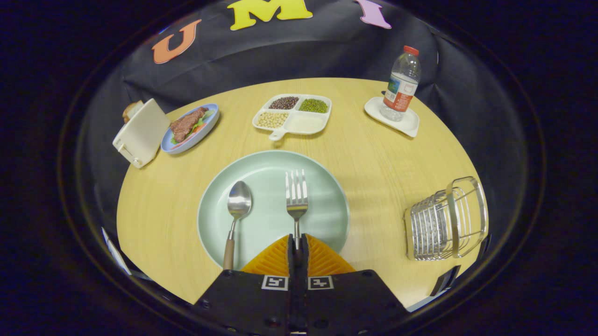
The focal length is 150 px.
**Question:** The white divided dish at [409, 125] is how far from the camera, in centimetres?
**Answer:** The white divided dish at [409, 125] sits about 27.4 centimetres away.

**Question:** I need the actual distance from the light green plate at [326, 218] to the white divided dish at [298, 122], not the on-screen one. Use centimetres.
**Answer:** Approximately 21.0 centimetres.

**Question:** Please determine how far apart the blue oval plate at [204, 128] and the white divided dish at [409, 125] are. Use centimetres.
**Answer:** I'd say 47.5 centimetres.

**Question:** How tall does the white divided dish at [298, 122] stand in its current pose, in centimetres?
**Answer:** It's 2.0 centimetres tall.

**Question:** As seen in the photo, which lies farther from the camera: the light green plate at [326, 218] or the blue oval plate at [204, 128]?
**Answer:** the blue oval plate

